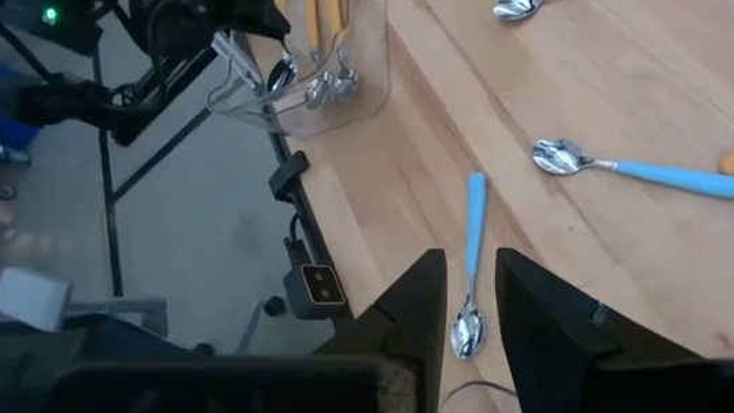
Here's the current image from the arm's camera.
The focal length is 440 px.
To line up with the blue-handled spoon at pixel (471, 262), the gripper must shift right.
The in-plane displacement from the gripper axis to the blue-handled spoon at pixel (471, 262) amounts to 2.9 cm right and 13.9 cm down.
